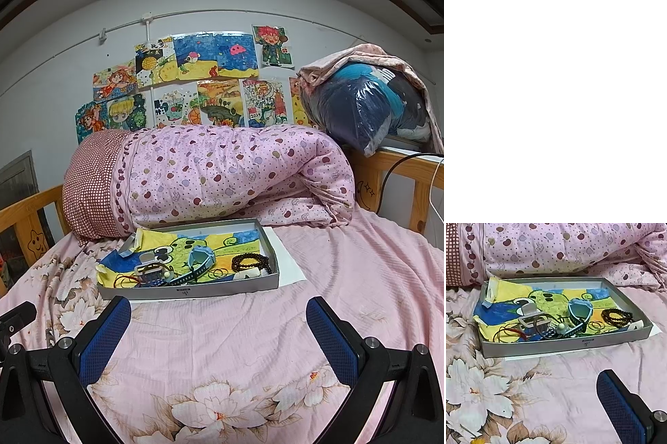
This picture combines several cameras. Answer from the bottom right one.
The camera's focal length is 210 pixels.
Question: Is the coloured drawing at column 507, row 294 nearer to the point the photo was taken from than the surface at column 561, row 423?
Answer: no

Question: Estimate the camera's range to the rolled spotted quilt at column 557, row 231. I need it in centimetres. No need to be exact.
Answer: 48 centimetres

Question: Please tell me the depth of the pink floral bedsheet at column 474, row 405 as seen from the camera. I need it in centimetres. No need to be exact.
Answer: 25 centimetres

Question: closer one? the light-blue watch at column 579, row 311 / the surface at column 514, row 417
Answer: the surface at column 514, row 417

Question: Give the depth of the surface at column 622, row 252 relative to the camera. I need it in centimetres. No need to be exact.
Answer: 62 centimetres

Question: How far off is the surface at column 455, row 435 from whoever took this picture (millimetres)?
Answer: 199 millimetres

